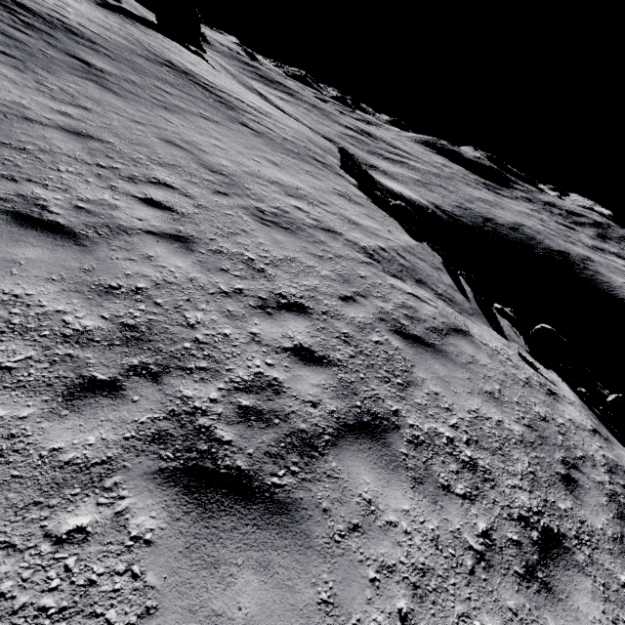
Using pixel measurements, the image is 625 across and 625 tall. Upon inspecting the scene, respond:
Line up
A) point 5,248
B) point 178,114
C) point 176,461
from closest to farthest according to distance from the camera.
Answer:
point 176,461
point 5,248
point 178,114

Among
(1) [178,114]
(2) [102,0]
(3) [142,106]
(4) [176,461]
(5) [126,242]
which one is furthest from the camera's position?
(2) [102,0]

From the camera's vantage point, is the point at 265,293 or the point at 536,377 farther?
the point at 536,377

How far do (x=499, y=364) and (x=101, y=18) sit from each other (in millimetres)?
30180

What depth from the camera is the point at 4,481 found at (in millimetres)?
2027

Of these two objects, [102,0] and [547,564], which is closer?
[547,564]

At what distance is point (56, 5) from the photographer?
55.5 ft

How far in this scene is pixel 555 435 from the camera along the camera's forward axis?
5012 millimetres

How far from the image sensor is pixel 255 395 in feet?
10.9

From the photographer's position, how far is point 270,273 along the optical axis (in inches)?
213

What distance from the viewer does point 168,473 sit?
7.98 feet

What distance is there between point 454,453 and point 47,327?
4615 mm

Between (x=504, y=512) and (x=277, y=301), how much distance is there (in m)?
3.81

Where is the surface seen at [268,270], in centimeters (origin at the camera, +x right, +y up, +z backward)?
(-78, 74, -546)

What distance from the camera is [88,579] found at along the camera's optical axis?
1.84 meters

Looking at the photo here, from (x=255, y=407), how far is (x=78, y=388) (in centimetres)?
154

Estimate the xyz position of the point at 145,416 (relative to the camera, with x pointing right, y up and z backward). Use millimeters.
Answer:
(-1439, -899, -2701)

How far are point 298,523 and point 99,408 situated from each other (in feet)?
6.21

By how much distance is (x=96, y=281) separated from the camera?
12.1 ft

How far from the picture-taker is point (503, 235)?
74688mm

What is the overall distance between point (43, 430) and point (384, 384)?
359 cm

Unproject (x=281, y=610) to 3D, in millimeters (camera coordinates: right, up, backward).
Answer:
(-204, -1977, -2070)

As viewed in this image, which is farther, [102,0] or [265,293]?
[102,0]
